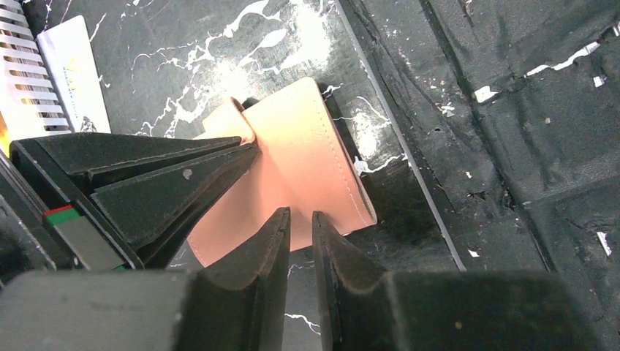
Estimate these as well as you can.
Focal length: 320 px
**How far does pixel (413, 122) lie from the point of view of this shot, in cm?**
15.3 cm.

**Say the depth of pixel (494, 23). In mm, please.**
127 mm.

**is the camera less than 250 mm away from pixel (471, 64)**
Yes.

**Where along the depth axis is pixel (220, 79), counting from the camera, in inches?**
7.0 in.

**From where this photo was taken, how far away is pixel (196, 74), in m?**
0.182 m.

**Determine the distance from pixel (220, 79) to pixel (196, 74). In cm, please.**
1.7 cm.

